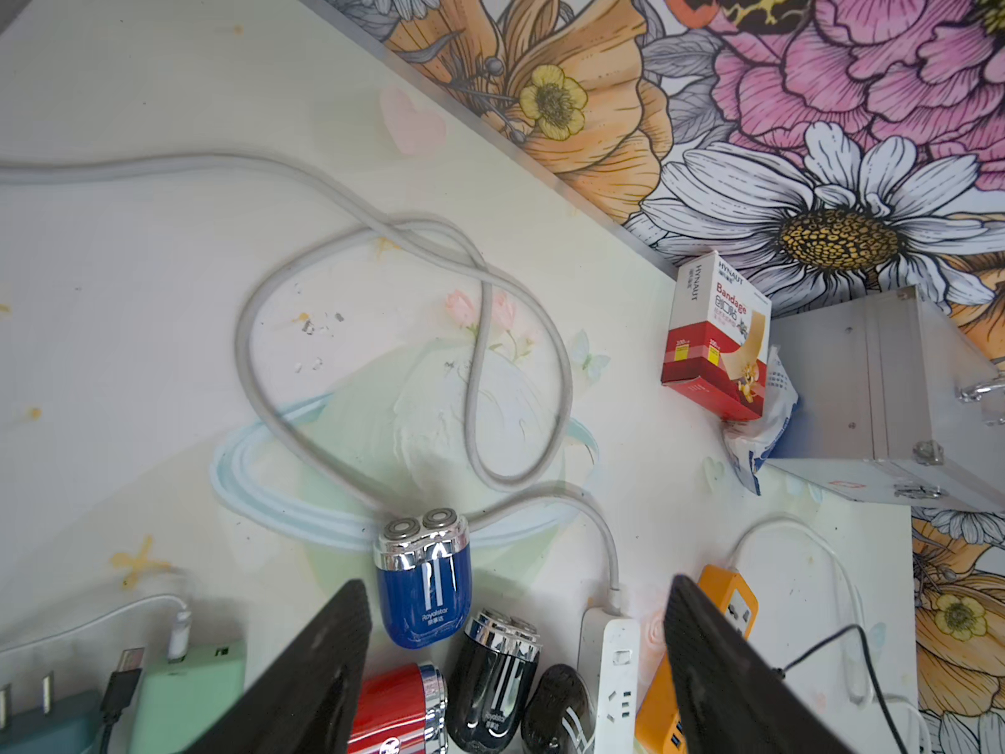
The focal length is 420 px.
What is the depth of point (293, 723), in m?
0.07
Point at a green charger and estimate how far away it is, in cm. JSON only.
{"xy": [193, 687], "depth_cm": 19.5}
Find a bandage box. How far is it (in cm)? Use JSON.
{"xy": [717, 344], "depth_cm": 41.4}
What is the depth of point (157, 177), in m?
0.24
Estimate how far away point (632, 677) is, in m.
0.33
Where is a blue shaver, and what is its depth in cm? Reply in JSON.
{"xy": [424, 567], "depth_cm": 24.2}
